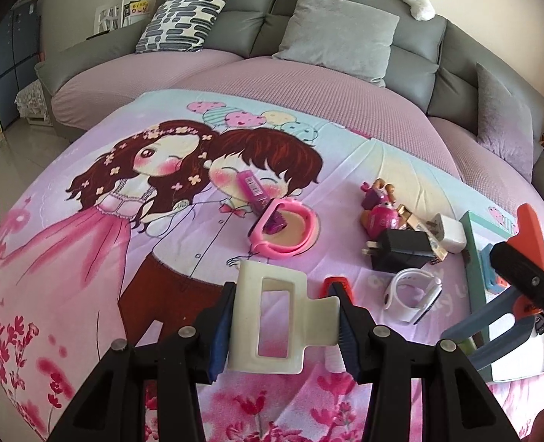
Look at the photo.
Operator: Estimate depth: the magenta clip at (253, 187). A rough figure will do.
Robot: about 9 inches
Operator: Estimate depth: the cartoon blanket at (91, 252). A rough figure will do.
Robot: about 7 inches
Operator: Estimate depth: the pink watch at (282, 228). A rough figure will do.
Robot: about 9 inches
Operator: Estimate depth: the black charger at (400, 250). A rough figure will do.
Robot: about 7 inches
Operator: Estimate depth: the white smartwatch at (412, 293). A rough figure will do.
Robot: about 8 inches
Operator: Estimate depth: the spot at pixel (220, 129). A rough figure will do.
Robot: about 12 inches
